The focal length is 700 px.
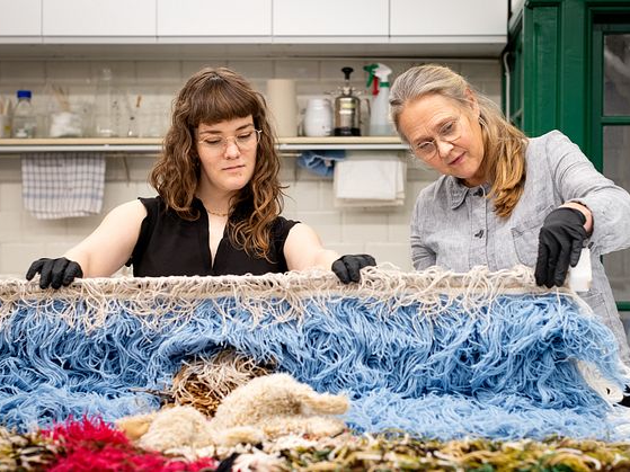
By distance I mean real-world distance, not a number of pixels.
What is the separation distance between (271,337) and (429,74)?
2.29ft

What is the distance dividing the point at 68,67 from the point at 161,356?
243cm

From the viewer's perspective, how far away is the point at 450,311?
1122 millimetres

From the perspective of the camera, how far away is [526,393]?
43.2 inches

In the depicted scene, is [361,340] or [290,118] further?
[290,118]

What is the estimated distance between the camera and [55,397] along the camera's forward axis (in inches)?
44.4

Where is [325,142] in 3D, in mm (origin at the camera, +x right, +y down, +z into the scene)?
(43, -388, 2917)

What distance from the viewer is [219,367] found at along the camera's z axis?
115cm

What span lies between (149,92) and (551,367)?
100 inches

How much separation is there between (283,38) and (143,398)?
1985mm

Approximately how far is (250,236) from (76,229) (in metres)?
1.92

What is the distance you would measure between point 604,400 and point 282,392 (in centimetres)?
51

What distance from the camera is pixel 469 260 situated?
1543 mm

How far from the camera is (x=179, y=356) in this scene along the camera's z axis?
1.18 metres

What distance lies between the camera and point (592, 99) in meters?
2.59

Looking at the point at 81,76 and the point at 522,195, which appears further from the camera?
the point at 81,76

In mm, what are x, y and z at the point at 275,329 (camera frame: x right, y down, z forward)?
(-64, 152, 1147)

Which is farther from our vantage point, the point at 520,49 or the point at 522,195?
the point at 520,49

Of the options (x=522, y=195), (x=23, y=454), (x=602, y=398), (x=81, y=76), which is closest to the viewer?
(x=23, y=454)

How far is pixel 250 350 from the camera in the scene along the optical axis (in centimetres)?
115

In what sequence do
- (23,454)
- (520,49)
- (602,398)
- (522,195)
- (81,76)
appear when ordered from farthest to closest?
(81,76) > (520,49) > (522,195) > (602,398) > (23,454)

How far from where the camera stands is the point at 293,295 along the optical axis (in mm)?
1158

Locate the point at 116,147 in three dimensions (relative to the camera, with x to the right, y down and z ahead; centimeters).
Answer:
(-82, -37, 297)
